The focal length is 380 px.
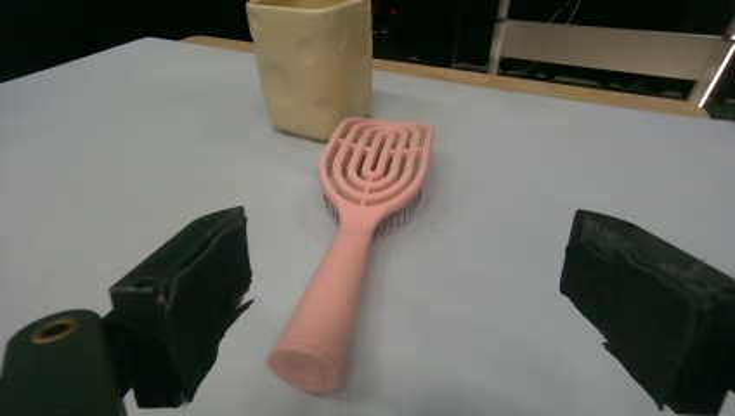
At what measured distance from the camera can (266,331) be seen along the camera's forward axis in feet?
0.636

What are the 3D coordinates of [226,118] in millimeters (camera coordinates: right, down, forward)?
(-144, -91, 386)

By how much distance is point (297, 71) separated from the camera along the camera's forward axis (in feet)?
0.977

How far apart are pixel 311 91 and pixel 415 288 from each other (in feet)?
0.597

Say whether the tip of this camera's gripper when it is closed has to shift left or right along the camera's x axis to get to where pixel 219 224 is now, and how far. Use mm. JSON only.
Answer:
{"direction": "left", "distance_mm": 40}

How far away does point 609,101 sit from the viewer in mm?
435

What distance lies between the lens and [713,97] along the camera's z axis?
1365 mm

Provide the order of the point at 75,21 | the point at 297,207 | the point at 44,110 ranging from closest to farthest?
the point at 297,207
the point at 44,110
the point at 75,21

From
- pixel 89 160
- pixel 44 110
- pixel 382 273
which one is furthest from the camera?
pixel 44 110

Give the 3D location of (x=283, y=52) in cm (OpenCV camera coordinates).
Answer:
(-6.5, -12.1, 29.4)

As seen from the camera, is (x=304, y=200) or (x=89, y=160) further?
(x=89, y=160)

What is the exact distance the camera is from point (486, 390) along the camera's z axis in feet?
0.549

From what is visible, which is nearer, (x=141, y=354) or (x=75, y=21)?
(x=141, y=354)

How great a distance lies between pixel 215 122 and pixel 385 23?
5.418ft

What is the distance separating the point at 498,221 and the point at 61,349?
0.785ft

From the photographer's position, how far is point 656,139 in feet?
1.076

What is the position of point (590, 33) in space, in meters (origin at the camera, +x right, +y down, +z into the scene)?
(0.850, -0.661, 1.422)

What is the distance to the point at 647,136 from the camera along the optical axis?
1.089 feet

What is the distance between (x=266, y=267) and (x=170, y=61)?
0.449 meters

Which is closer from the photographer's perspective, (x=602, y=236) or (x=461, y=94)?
(x=602, y=236)

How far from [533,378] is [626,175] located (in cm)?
19.9

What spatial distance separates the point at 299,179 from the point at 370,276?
4.51 inches

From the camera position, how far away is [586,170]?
295 millimetres

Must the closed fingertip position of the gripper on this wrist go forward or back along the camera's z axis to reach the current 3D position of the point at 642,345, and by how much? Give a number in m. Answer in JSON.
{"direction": "back", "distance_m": 0.043}

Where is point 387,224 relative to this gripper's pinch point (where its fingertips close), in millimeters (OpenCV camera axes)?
(4, 4, 132)

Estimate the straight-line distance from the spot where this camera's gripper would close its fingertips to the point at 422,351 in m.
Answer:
0.097

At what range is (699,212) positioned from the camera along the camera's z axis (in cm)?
25.3
